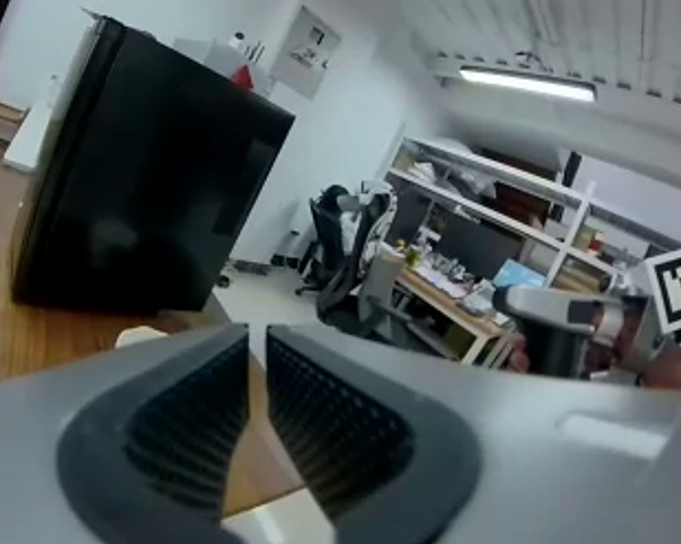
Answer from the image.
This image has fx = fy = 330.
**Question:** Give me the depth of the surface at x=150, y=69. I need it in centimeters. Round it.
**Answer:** 34cm

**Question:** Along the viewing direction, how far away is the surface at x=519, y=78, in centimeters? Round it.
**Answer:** 227cm

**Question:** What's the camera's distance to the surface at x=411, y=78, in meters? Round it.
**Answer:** 3.24m

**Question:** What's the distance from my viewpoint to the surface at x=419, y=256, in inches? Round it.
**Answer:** 102in

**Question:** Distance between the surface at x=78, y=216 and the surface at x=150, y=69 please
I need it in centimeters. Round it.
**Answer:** 25cm

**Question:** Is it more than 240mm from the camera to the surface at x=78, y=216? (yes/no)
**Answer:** yes

